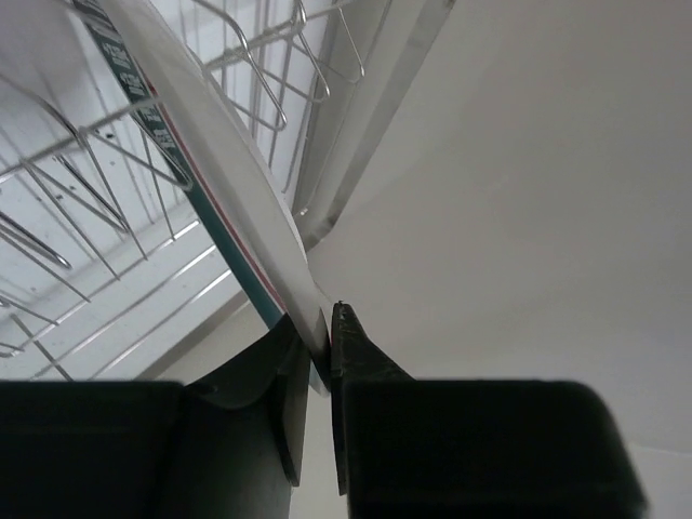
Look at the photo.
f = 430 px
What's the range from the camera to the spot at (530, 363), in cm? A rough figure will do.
54
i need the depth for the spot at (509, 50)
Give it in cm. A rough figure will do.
28
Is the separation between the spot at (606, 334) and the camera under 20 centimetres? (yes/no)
No.
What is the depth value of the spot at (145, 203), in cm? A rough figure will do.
35
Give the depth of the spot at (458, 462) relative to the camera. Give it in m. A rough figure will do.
0.03
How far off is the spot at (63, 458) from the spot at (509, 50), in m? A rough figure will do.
0.33
